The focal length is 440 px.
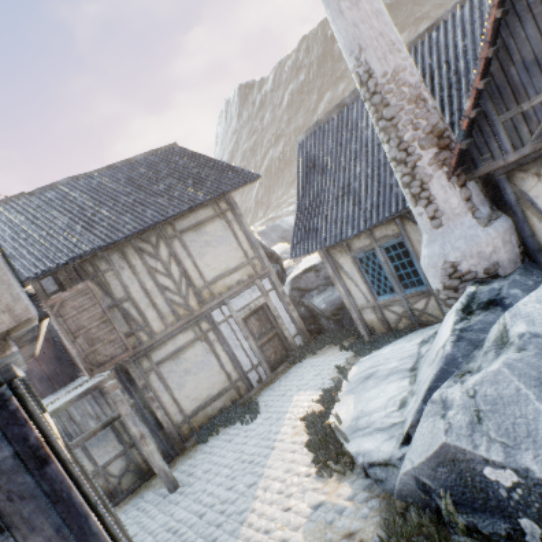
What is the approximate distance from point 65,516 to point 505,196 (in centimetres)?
789

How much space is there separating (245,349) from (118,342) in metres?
4.00

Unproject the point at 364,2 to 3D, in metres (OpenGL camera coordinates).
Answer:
(1.51, 4.32, -7.65)

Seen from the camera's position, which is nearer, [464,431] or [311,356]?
[464,431]

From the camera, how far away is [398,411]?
678 centimetres

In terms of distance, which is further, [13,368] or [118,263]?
[118,263]

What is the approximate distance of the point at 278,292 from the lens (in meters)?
14.7

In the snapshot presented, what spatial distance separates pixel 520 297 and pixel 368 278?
15.4 ft

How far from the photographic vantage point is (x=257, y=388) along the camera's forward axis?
525 inches

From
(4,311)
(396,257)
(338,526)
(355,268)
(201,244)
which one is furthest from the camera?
(201,244)

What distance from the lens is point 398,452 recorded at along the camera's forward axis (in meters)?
5.71

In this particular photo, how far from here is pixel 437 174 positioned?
7707 mm

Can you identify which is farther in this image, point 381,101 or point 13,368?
point 381,101

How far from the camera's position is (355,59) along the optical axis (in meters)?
7.91

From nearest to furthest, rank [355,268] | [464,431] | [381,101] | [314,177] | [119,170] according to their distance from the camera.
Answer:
[464,431] < [381,101] < [355,268] < [314,177] < [119,170]

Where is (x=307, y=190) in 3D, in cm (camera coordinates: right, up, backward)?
(101, 220, -1276)

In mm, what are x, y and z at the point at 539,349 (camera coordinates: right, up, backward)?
(2913, -876, -4777)

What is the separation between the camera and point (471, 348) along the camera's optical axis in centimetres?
580

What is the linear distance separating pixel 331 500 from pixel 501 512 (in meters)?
2.77

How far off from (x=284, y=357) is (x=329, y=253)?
4201 millimetres

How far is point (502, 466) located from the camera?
4.01 metres

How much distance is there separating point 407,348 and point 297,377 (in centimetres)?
420

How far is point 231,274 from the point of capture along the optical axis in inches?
549
